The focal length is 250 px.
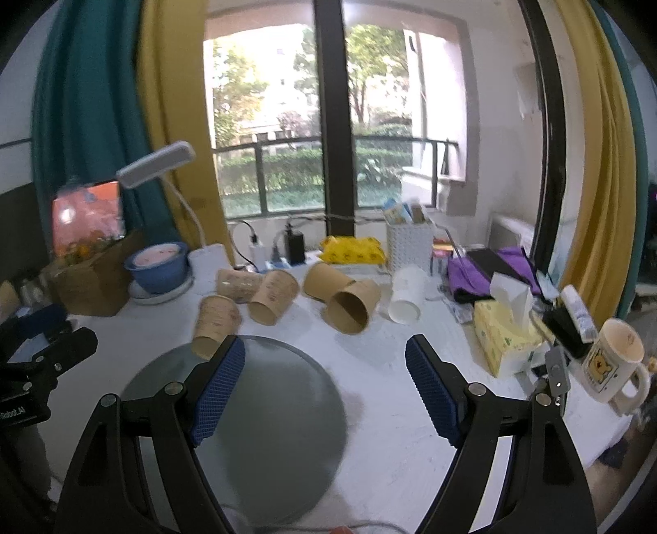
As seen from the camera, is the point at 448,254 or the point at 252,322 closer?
the point at 252,322

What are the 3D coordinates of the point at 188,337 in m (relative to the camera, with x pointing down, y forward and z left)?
(0.118, 0.379, 0.238)

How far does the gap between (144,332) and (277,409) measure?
1.042ft

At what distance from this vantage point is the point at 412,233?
19.89 inches

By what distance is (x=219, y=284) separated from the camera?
43.6cm

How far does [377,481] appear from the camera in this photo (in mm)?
168

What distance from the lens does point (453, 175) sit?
6.047ft

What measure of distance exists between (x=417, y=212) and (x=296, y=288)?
0.304 meters

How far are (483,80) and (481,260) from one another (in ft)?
6.057

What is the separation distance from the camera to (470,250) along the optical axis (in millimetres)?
521

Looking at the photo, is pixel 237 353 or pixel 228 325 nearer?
pixel 237 353

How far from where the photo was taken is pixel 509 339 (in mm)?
250

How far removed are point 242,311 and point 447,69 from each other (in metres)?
2.185

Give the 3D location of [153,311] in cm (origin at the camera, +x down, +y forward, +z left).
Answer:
(9.1, 44.6, 37.3)

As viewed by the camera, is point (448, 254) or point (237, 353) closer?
point (237, 353)

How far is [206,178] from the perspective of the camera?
1.591 ft

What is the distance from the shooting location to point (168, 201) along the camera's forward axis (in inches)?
19.56

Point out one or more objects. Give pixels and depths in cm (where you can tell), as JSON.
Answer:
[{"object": "ceramic mug", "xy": [612, 362]}, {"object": "white cup", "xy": [406, 298], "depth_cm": 37.3}]
